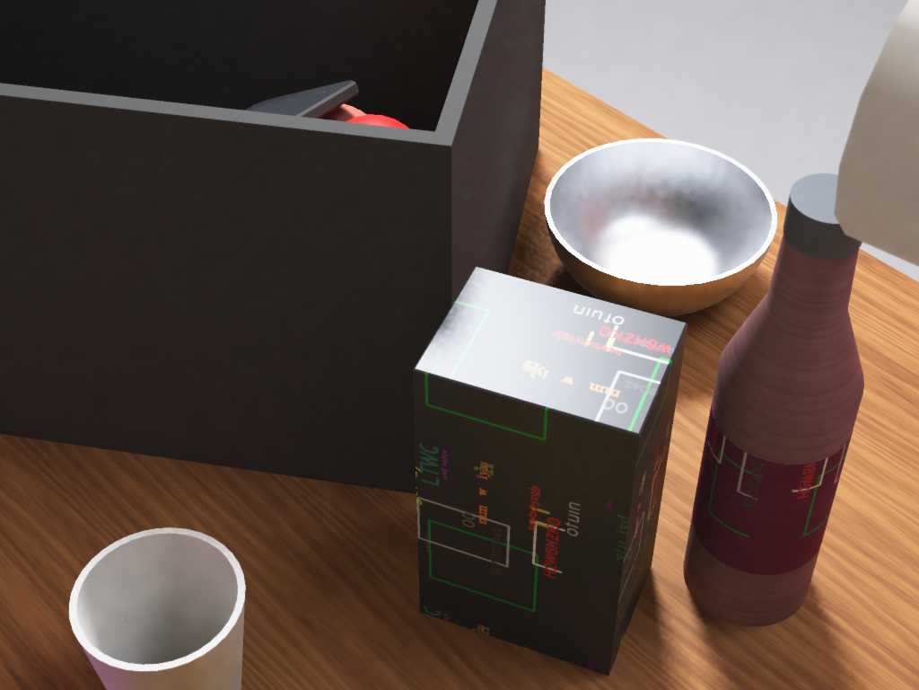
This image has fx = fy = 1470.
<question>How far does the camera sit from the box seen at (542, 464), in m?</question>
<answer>0.587 m.</answer>
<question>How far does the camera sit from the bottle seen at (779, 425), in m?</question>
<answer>0.593 m.</answer>
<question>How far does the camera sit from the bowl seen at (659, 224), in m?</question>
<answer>0.884 m.</answer>
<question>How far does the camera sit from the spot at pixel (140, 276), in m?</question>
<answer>0.673 m.</answer>
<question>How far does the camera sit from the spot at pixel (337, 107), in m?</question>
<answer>0.802 m.</answer>
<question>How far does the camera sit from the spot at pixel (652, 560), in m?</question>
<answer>0.708 m.</answer>
